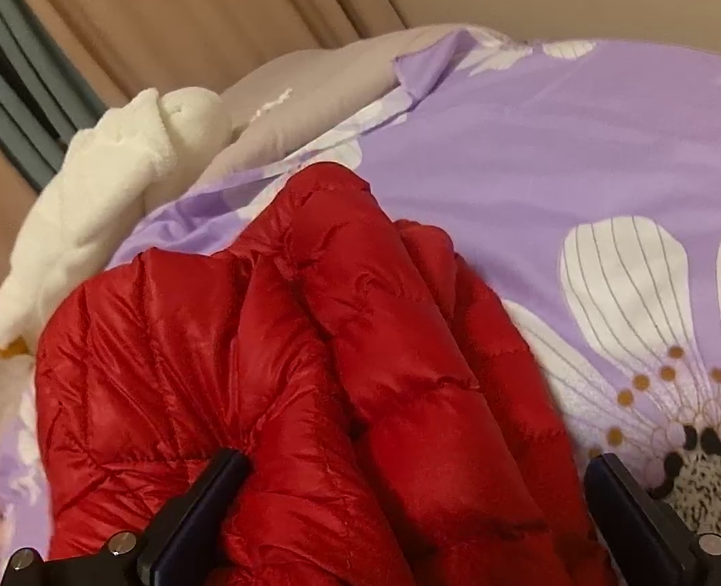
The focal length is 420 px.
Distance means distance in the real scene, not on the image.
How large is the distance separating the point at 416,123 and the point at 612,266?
252mm

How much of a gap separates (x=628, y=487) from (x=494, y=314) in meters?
0.085

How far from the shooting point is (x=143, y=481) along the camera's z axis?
110 mm

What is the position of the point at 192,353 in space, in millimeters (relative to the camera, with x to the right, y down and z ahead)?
(-55, 18, 128)

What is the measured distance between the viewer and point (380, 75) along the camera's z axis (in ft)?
1.528

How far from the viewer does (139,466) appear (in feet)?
0.372

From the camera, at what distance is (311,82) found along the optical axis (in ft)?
1.821

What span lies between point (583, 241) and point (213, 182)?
408 millimetres

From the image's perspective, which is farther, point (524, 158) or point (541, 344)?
point (524, 158)

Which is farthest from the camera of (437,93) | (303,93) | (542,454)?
(303,93)

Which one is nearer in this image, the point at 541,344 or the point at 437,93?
the point at 541,344

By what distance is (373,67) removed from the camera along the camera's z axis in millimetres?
473

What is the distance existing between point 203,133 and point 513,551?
589mm

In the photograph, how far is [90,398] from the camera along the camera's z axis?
0.401 ft

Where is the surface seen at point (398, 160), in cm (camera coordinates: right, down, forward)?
(2.7, -10.4, 31.6)

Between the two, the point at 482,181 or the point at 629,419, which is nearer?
the point at 629,419

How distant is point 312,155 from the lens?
42.5cm

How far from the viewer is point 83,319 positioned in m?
0.138

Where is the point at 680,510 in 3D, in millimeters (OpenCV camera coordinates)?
(86, 58, 77)

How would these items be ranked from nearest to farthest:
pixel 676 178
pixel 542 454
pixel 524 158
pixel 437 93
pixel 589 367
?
pixel 542 454, pixel 589 367, pixel 676 178, pixel 524 158, pixel 437 93

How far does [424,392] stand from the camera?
0.100 meters

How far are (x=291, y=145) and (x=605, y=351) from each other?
428mm

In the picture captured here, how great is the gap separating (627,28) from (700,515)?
2.783 feet
